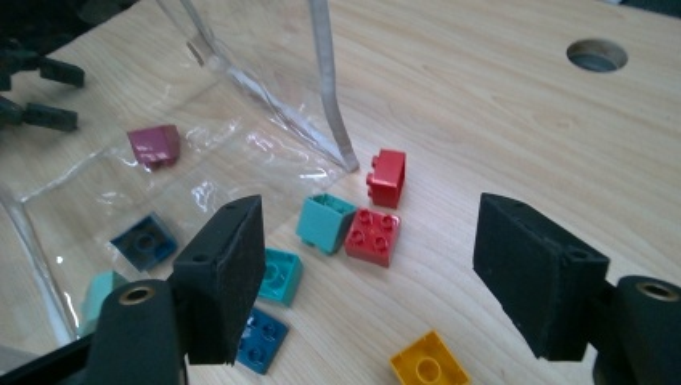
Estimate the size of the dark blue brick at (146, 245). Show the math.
Actual size ≈ 3.3 cm
Endpoints: (132, 226), (159, 262)
Apparent size = √((159 − 132)² + (262 − 226)²) = 45 px
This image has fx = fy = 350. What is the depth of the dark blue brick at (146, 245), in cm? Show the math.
Distance = focal length × actual size / apparent size = 350 × 3.3 / 45 = 25.7 cm
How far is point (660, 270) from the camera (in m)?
0.217
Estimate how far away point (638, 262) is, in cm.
22.1
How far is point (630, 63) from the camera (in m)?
0.310
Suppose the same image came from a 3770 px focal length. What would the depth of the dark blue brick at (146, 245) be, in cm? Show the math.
Distance = focal length × actual size / apparent size = 3770 × 3.3 / 45 = 276.5 cm
